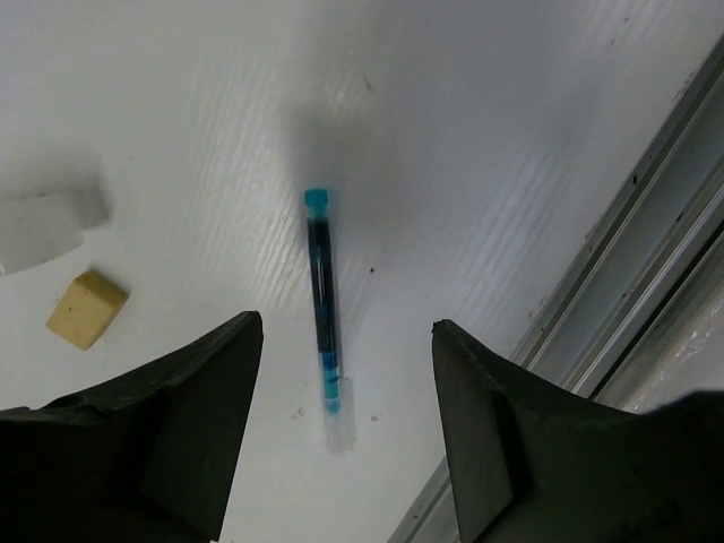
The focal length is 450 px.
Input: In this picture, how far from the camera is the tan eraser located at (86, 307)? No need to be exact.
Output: 201 millimeters.
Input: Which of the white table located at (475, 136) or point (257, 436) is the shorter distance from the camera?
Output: The white table located at (475, 136).
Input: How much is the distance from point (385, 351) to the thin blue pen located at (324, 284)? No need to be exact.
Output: 47 millimeters.
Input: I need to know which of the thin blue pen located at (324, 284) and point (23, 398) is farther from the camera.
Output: Point (23, 398).
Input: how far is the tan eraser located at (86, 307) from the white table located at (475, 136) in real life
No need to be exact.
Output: 185 millimeters.
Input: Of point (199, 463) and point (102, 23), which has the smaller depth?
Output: Point (199, 463).
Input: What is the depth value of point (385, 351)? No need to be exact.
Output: 216 millimeters.
